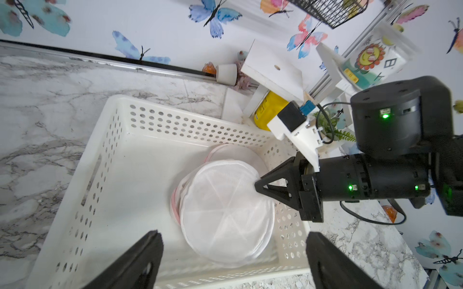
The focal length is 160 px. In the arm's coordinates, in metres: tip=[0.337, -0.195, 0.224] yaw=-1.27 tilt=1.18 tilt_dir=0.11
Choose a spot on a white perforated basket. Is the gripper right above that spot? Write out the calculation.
White perforated basket: pixel (150, 141)
Spot straight below the gripper: (175, 267)
Offset right in the picture ≈ -0.091 m
Offset up in the picture ≈ 0.186 m
Picture right, in the arm's axes = (cos(yaw), sin(yaw)) = (cos(-1.27), sin(-1.27)) = (0.296, -0.955)
Picture up, in the arm's axes = (-sin(yaw), cos(yaw)) = (0.955, 0.296)
Move = offset right × picture right + offset up × picture up = -0.091 × (0.296, -0.955) + 0.186 × (0.955, 0.296) = (0.151, 0.142) m
Goal = tip + move = (0.337, -0.195) + (0.151, 0.142) = (0.488, -0.053) m
Length of the move = √(0.151² + 0.142²) = 0.207 m
Lined up (within 0.02 m)? 0.207 ≥ 0.02, so no
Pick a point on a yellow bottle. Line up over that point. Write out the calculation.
Yellow bottle: pixel (274, 103)
Spot straight below the gripper: (175, 267)
Offset right in the picture ≈ 0.151 m
Offset up in the picture ≈ 0.309 m
Picture right, in the arm's axes = (cos(yaw), sin(yaw)) = (cos(-1.27), sin(-1.27)) = (0.296, -0.955)
Picture up, in the arm's axes = (-sin(yaw), cos(yaw)) = (0.955, 0.296)
Move = offset right × picture right + offset up × picture up = 0.151 × (0.296, -0.955) + 0.309 × (0.955, 0.296) = (0.340, -0.053) m
Goal = tip + move = (0.337, -0.195) + (0.340, -0.053) = (0.677, -0.248) m
Length of the move = √(0.340² + (-0.053)²) = 0.344 m
Lined up before moving (within 0.02 m)? 0.344 ≥ 0.02, so no
